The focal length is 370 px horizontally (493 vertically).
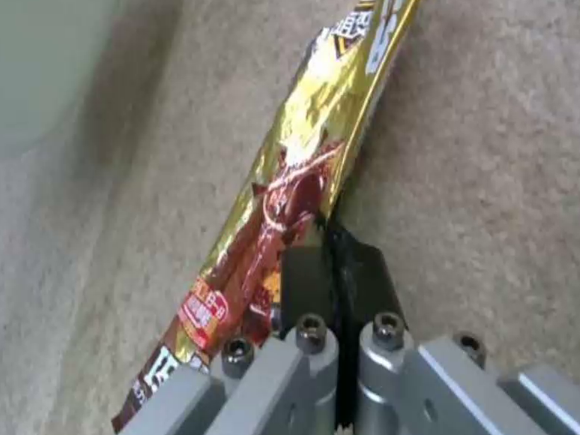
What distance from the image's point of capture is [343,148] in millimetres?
146

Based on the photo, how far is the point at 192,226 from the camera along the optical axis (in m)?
0.22

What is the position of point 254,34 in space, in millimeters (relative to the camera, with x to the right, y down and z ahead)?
(-22, -86, 232)

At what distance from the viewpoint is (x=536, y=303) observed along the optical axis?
116 mm

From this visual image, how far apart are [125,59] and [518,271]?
1.044ft

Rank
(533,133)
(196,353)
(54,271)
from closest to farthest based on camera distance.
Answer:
(533,133) → (196,353) → (54,271)

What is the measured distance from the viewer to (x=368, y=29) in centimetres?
15.3

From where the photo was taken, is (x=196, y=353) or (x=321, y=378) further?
(x=196, y=353)

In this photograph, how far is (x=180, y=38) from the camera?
0.912 feet

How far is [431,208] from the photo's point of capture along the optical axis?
0.14m

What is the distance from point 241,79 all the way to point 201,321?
11.9cm

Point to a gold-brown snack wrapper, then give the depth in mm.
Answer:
[292,176], 158 mm

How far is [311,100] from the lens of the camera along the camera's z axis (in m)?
0.16

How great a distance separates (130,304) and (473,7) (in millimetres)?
221

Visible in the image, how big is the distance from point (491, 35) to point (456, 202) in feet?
0.18

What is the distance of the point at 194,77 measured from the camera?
256 millimetres

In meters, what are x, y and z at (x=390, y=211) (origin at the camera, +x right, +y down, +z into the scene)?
(0.042, -0.002, 0.151)

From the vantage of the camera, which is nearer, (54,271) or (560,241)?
(560,241)
